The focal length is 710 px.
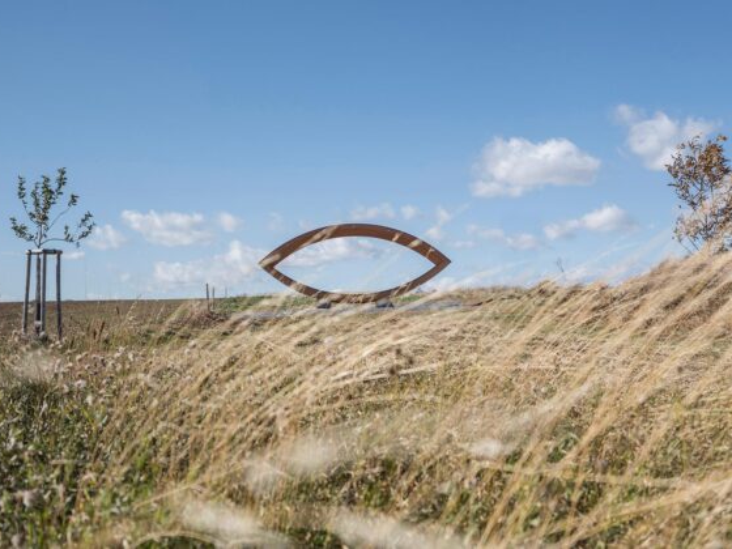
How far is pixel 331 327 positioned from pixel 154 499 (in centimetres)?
372

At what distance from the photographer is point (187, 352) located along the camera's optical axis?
537 cm

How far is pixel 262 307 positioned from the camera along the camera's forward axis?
18.4 feet

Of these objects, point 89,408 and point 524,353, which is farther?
point 524,353

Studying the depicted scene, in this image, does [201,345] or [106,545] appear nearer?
[106,545]

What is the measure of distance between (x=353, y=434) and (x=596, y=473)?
1247 mm

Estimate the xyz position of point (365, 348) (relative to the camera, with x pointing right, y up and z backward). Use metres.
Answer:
(0.00, -0.44, -4.23)

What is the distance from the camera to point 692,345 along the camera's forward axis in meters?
5.38

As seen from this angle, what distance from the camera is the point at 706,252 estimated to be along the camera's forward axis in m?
5.82

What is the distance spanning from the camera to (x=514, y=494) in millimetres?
3334

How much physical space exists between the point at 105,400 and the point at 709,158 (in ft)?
78.1

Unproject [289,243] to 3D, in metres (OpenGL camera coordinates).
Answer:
(-1.69, 0.68, -15.67)

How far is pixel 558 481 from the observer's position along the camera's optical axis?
3.44 meters

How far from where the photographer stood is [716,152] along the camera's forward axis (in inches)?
931

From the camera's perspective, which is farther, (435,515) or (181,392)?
(181,392)

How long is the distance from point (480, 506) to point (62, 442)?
2250 millimetres

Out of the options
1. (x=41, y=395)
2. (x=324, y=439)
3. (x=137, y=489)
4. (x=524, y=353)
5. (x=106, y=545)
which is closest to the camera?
(x=106, y=545)

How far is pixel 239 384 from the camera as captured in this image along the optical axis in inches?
183

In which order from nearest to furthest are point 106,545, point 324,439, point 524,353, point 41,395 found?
point 106,545
point 324,439
point 41,395
point 524,353

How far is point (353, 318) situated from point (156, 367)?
1859 millimetres

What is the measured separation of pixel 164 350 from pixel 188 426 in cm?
199

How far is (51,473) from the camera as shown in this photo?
127 inches

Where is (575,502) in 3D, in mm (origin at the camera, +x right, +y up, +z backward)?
(934, -1016, -3172)
